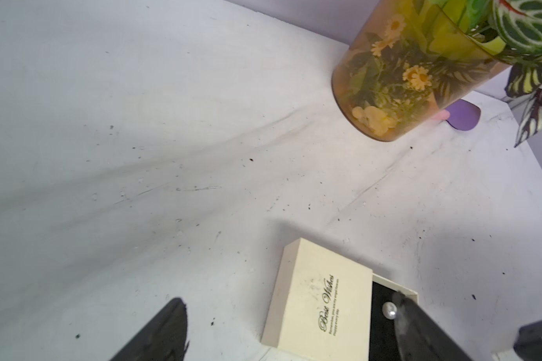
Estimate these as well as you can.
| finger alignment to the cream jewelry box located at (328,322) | Right: 2.7 centimeters, down: 11.3 centimeters |
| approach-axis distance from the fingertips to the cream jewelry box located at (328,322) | 7.2 centimeters |
